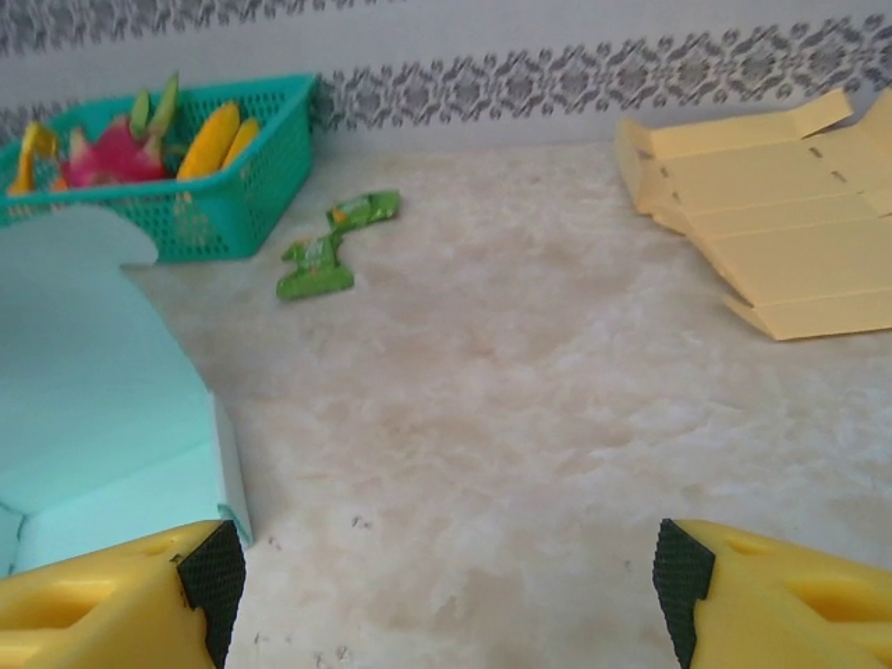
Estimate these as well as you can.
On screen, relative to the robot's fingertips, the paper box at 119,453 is higher.
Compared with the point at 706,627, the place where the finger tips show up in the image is higher.
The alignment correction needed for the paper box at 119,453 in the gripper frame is 22 cm to the left and 16 cm down.
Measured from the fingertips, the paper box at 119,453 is 35 cm away.
